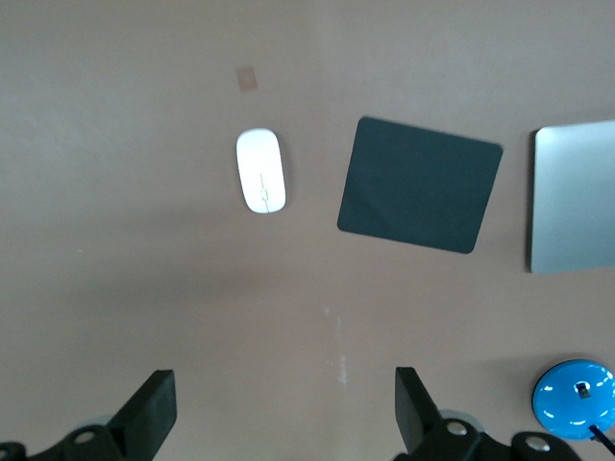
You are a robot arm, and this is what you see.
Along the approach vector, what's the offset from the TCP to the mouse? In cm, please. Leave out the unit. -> 35.7
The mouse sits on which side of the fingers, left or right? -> left
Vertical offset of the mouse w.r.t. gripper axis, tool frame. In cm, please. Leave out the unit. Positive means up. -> 13.5
